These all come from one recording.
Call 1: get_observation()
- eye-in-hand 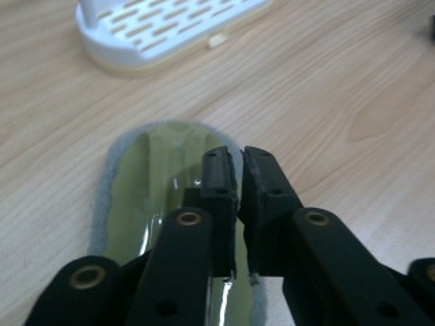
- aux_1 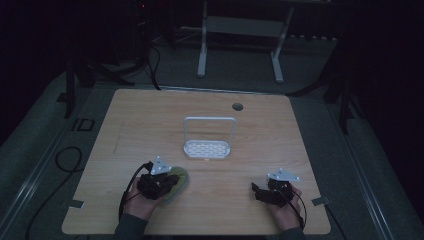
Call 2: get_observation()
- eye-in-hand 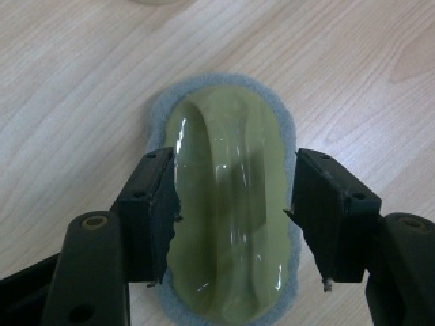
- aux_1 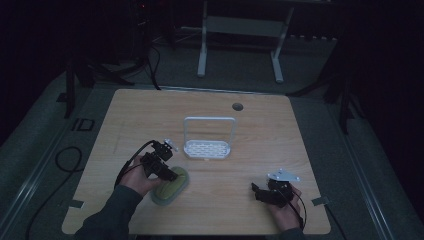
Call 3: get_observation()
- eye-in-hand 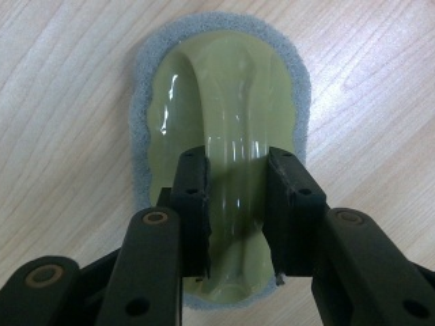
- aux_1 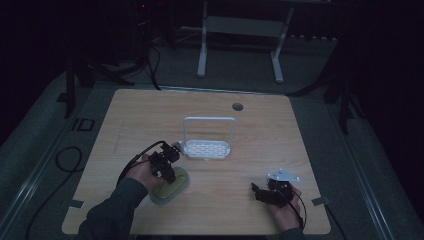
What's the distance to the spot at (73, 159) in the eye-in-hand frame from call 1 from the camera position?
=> 6.8 inches
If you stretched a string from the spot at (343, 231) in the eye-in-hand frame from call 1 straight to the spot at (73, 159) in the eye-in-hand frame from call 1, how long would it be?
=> 6.1 inches
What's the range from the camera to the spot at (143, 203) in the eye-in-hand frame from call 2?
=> 2.9 inches
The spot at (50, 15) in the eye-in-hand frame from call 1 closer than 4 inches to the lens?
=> no
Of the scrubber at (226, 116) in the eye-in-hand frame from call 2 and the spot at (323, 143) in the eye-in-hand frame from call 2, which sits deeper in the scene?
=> the spot at (323, 143) in the eye-in-hand frame from call 2
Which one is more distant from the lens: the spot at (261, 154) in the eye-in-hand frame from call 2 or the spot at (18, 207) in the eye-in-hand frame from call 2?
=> the spot at (18, 207) in the eye-in-hand frame from call 2
